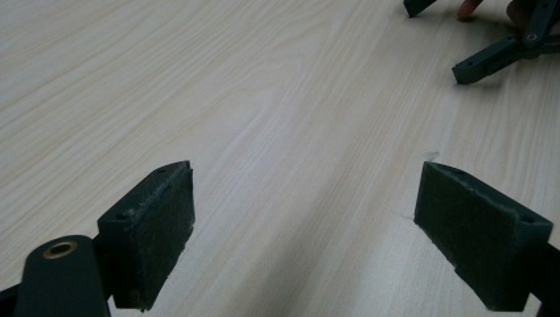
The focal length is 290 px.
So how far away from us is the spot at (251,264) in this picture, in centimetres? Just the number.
14.7
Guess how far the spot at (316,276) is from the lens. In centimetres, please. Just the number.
14.5
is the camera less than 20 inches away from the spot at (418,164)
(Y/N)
Y.
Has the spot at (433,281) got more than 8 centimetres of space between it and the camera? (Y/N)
Y.
